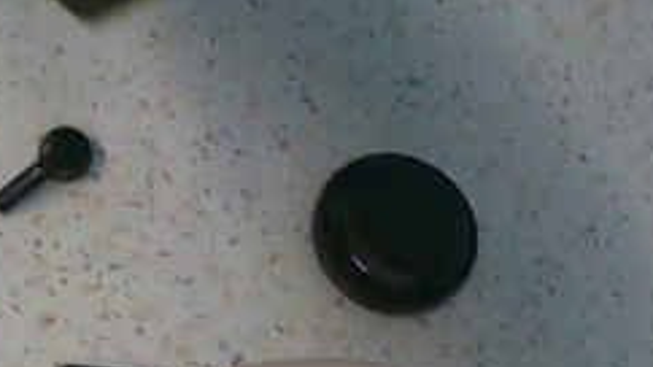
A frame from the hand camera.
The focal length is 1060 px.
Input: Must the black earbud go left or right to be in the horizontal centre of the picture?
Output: Right.
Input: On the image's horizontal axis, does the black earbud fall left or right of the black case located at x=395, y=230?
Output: Left.
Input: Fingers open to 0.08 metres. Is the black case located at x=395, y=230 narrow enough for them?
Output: Yep.
